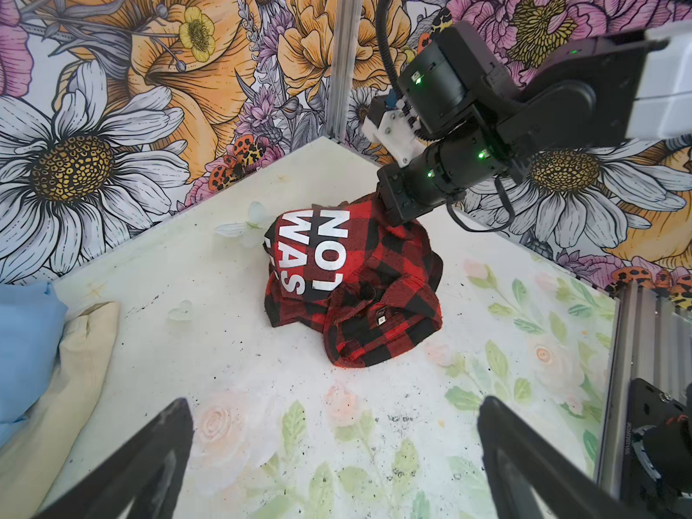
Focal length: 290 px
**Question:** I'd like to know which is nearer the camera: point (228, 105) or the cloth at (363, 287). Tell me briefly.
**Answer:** The cloth at (363, 287), by the look of it.

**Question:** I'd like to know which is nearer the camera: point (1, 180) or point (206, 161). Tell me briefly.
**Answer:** Point (1, 180), by the look of it.

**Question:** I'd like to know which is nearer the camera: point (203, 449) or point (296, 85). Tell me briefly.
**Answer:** Point (203, 449), by the look of it.

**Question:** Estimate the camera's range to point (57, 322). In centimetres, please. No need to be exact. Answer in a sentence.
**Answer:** Its depth is about 34 centimetres.

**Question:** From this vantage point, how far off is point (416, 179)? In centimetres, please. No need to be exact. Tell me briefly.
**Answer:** Maybe 33 centimetres.

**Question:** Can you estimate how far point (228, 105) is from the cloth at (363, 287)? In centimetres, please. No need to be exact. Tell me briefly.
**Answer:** Straight line: 41 centimetres.

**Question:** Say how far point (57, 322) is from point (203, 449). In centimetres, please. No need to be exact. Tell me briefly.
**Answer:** Roughly 22 centimetres.

